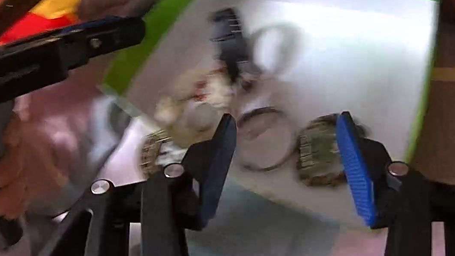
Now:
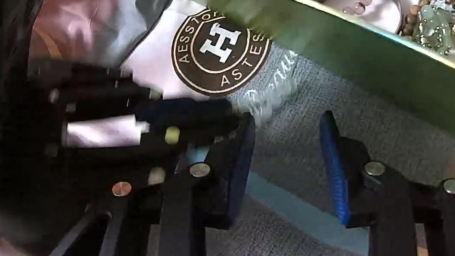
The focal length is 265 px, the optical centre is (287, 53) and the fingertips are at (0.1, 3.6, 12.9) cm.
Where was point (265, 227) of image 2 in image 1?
out of view
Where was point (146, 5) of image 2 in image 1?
[113, 124]
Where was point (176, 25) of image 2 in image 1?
[136, 141]
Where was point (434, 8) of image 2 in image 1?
[318, 129]
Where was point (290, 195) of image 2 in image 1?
out of view
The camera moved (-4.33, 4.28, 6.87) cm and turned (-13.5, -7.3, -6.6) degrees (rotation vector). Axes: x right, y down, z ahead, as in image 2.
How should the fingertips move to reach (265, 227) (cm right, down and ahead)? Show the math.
Match in image 1: out of view, so can't triangulate
Estimated depth ≈ 12.5 cm
Right of the camera ≈ -1.3 cm
Down from the camera ≈ 9.8 cm
Offset = (right, down, depth) - fingertips = (-1.3, 9.8, 12.5) - (0.1, 3.6, 12.9) = (-1.4, 6.2, -0.4) cm
Between the fingers? no
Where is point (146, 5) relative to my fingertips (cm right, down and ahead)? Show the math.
Match in image 1: (113, 124)
Lens distortion: too large to triangulate
Estimated depth ≈ 22.6 cm
Right of the camera ≈ -13.5 cm
Down from the camera ≈ -4.5 cm
Offset = (right, down, depth) - fingertips = (-13.5, -4.5, 22.6) - (0.1, 3.6, 12.9) = (-13.6, -8.1, 9.7) cm
Between the fingers? no
